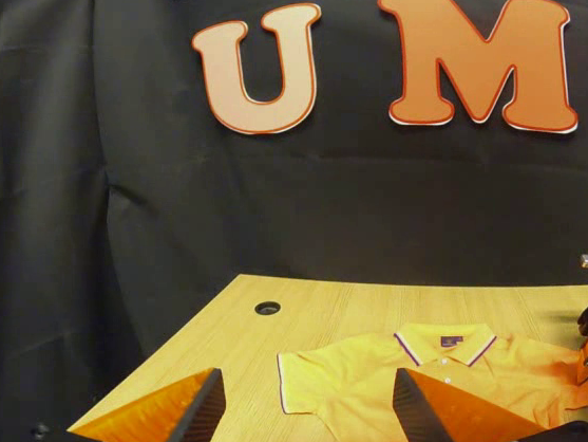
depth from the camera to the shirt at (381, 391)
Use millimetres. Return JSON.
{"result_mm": 423}
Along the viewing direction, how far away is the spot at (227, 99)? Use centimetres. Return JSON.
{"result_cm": 68.4}
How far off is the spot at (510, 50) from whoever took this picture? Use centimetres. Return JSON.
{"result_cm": 44.4}
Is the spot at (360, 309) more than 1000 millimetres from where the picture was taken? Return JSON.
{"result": false}
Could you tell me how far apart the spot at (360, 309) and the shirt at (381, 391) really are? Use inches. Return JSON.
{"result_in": 10.6}
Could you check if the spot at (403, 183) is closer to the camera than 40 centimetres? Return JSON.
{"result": false}
